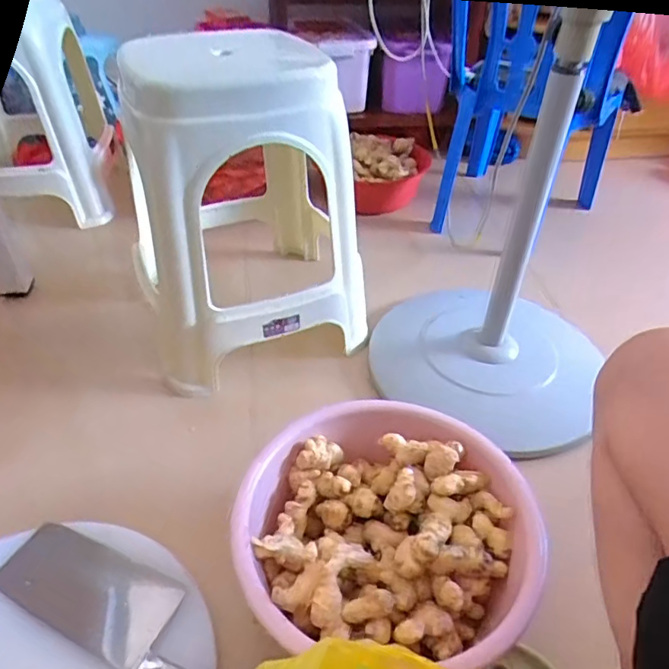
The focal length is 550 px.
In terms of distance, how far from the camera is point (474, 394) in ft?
2.737

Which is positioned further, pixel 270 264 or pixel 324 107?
pixel 270 264

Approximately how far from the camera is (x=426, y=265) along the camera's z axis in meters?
1.328

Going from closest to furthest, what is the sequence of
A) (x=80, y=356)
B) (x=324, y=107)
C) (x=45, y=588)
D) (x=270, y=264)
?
(x=45, y=588) < (x=324, y=107) < (x=80, y=356) < (x=270, y=264)

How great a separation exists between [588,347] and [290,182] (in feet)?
1.985

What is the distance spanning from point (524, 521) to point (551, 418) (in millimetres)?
286

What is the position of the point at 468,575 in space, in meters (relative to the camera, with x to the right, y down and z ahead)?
(0.136, 0.244, 0.553)

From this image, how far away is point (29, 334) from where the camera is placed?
1063 mm

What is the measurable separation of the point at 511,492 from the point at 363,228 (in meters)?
0.767

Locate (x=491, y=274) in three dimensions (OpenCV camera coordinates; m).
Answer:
(0.390, -0.148, 1.355)

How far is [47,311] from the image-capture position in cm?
109.4

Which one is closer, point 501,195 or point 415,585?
point 415,585

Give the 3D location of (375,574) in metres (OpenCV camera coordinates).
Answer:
(0.042, 0.243, 0.554)

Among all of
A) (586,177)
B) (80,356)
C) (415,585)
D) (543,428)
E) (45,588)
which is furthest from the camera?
(586,177)

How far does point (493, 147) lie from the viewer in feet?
4.949

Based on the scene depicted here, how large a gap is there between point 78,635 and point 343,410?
1.210ft

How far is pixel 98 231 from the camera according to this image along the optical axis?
126.0 centimetres

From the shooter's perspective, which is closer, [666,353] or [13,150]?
[666,353]

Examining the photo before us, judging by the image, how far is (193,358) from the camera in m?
0.830

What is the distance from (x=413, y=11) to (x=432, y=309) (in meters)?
0.814

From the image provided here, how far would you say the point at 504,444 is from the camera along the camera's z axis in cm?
85.9

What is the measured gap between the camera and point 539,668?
21.95 inches

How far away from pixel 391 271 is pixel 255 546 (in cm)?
86.7
